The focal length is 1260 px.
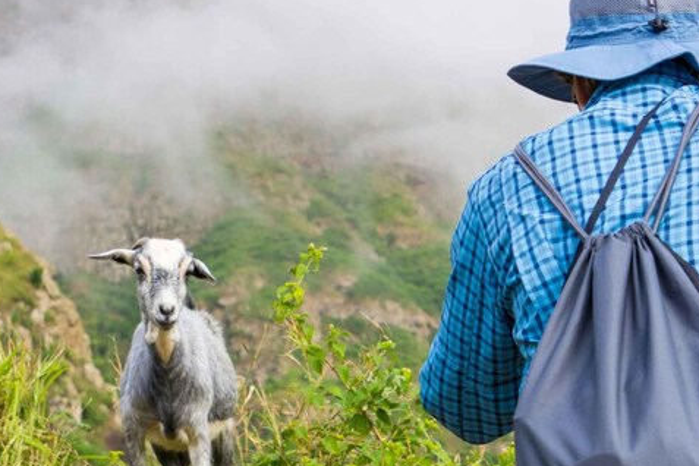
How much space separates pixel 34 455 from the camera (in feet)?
20.2

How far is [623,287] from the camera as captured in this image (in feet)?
7.04

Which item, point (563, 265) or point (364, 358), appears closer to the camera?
point (563, 265)

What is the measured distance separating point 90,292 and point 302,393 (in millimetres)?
75571

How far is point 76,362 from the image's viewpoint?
49.0 meters

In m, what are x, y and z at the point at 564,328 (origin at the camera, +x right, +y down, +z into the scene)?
(0.37, 0.17, 2.17)

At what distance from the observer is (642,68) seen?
8.07ft

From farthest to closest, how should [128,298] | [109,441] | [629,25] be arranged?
1. [128,298]
2. [109,441]
3. [629,25]

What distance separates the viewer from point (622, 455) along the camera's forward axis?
1.98 metres

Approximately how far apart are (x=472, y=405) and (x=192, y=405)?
15.1 ft

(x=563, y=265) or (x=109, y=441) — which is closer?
(x=563, y=265)

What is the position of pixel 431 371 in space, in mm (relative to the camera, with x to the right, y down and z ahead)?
(177, 299, 2699)

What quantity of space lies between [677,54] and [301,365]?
3884 mm

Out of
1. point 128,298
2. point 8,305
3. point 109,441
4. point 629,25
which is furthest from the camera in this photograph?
point 128,298

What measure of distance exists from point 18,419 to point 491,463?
2.33 metres

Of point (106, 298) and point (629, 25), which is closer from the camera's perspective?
point (629, 25)

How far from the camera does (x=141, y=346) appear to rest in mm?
7243

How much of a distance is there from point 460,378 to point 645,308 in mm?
634

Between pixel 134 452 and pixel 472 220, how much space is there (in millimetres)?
4950

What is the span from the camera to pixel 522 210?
2.43 m

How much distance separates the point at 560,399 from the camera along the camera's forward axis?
6.91 ft

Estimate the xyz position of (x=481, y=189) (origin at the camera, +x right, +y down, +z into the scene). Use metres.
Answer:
(0.27, -0.09, 2.53)

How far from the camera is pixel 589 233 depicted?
2.31 meters
